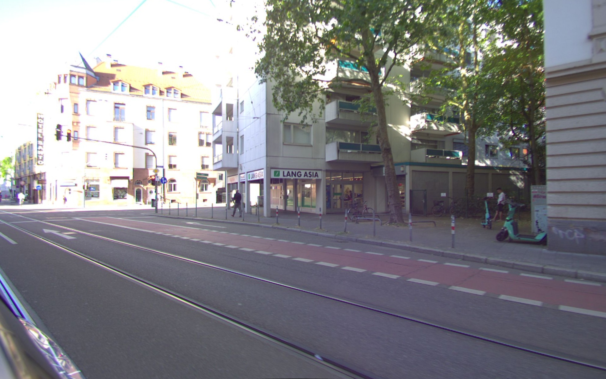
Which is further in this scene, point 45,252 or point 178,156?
point 178,156

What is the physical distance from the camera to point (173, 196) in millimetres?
48083

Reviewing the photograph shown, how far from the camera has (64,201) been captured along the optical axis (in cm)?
4064

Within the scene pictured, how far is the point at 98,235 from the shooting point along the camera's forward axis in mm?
11850

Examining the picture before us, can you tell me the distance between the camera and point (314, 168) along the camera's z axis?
72.9 feet

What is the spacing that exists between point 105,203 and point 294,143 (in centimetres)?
3544

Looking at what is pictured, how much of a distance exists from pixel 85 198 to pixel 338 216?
39.5 m

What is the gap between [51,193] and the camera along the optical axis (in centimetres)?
4731

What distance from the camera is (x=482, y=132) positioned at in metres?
26.4

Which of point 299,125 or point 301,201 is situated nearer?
point 299,125

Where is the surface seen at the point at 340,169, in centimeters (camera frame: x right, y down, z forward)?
(310, -134, 2316)

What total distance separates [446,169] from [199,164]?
37.3 metres

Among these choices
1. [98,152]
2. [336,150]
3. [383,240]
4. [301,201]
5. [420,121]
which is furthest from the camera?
[98,152]

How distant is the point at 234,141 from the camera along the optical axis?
27026 millimetres

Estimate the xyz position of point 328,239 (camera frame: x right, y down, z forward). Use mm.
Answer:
(1113, 1822, 11471)

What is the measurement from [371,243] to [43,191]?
191 ft

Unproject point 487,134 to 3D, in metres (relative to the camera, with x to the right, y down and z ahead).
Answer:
(14.92, -4.14, 24.87)

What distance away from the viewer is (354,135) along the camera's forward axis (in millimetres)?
24230

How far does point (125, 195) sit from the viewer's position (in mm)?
45578

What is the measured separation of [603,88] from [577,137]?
1175mm

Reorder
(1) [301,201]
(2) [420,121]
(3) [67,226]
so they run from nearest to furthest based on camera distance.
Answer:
(3) [67,226], (2) [420,121], (1) [301,201]

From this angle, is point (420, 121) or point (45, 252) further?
point (420, 121)

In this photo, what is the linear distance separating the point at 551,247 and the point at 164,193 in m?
47.5
